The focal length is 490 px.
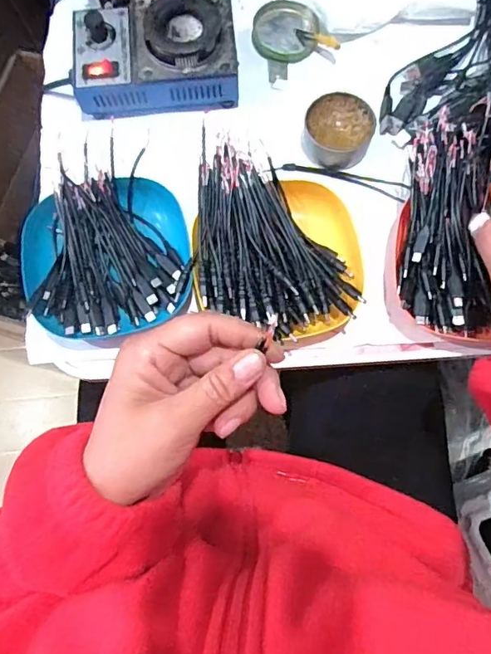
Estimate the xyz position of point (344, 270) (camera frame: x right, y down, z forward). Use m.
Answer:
(0.085, -0.048, 0.424)

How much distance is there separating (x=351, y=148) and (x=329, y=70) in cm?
9.8

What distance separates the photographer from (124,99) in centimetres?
46.3

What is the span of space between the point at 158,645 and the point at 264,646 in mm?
49

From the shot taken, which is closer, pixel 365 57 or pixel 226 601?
pixel 226 601

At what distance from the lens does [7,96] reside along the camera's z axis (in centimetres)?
77.3

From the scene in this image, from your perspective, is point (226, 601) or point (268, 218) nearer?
point (226, 601)

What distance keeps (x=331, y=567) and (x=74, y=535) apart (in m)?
0.148

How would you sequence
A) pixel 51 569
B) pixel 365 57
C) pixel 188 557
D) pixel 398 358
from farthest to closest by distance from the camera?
pixel 365 57 > pixel 398 358 > pixel 188 557 > pixel 51 569

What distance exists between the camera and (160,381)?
0.854 feet

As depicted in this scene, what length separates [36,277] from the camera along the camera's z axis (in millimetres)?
427

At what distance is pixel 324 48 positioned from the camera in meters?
0.493

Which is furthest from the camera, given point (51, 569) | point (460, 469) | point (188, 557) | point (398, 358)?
point (460, 469)

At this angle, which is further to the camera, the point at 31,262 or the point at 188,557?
the point at 31,262

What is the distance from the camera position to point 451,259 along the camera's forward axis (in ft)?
1.313

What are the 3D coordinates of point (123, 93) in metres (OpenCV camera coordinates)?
(-0.112, -0.215, 0.458)

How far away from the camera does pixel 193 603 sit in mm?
253

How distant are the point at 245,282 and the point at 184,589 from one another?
230 millimetres

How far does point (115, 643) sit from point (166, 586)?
41 millimetres

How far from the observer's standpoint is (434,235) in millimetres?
402

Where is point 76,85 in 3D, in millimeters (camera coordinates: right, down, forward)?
(-152, -218, 450)

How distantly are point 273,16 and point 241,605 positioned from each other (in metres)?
0.518

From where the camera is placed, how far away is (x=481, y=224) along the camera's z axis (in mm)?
387
